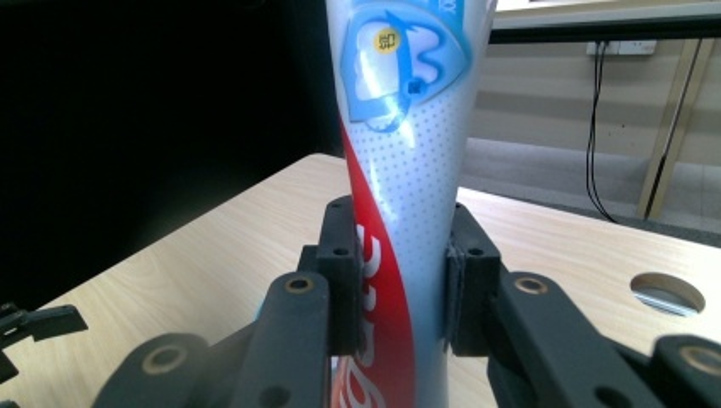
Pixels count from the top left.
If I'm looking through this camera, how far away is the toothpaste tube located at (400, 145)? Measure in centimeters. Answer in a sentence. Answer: The depth is 7.8 centimetres.
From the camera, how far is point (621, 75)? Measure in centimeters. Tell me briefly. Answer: 111.5 centimetres from the camera.
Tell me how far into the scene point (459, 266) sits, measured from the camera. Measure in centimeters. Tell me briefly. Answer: About 8.1 centimetres from the camera.
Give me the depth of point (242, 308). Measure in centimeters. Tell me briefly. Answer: Looks like 38.6 centimetres.
